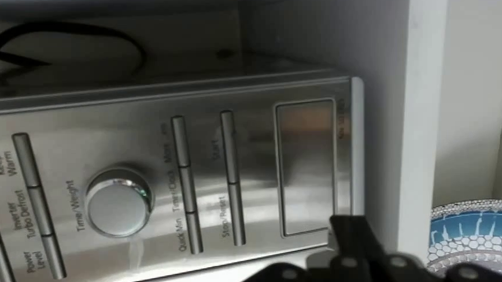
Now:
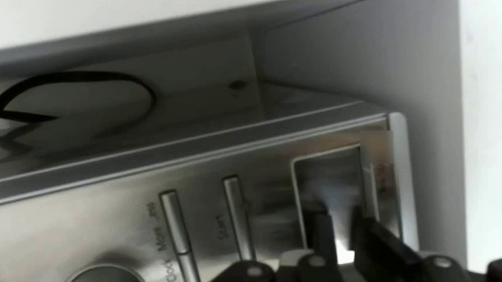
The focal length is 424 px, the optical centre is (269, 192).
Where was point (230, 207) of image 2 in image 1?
[222, 135]
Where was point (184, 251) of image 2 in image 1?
[185, 165]
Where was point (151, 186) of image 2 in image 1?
[165, 111]
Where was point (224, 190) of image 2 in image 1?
[221, 121]
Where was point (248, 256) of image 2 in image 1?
[233, 178]
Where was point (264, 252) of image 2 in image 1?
[246, 174]
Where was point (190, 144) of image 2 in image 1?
[194, 83]
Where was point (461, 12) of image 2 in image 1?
[410, 4]
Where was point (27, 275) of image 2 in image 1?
[61, 169]
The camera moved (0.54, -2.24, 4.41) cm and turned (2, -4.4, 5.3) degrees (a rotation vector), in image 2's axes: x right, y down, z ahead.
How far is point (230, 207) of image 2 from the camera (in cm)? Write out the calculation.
Same point in image 1: (222, 135)
Lens distortion: small
Corrected for the turn = (222, 135) rotated by (-2, 4.4, -5.3) degrees = (250, 153)
Shift in y = 153 - 207 = -54 px
Pixels from centre = 153 - 192 = -39 px
Depth = (focal length * move down - pixels from centre * move ahead) / shift = (424 * (-2.24) - (-39) * 4.41) / (-54) = (-949.76 - (-171.99)) / (-54) = -777.77 / (-54) = 14.4 cm
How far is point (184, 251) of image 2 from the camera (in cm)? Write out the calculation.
Same point in image 1: (185, 165)
Lens distortion: small
Corrected for the turn = (185, 165) rotated by (-2, 4.4, -5.3) degrees = (217, 186)
Shift in y = 186 - 251 = -65 px
Pixels from centre = 186 - 192 = -6 px
Depth = (focal length * move down - pixels from centre * move ahead) / shift = (424 * (-2.24) - (-6) * 4.41) / (-65) = (-949.76 - (-26.46)) / (-65) = -923.3 / (-65) = 14.2 cm
